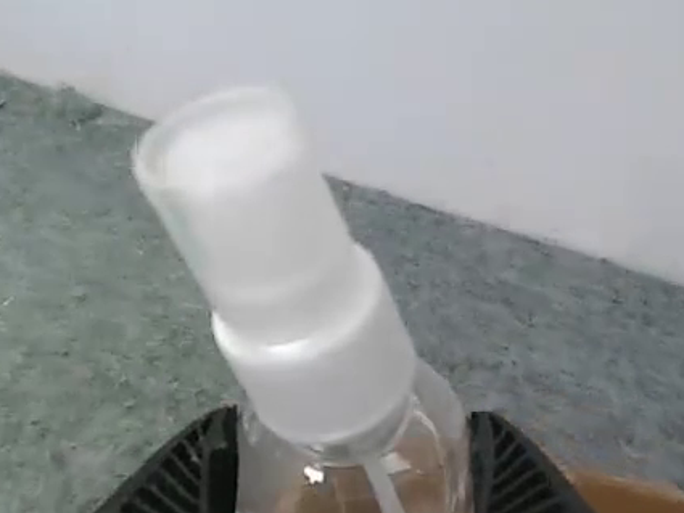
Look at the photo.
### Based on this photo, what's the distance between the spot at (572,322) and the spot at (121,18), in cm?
38.5 cm

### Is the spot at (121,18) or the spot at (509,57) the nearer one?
the spot at (509,57)

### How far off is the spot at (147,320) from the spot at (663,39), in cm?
33.2 cm

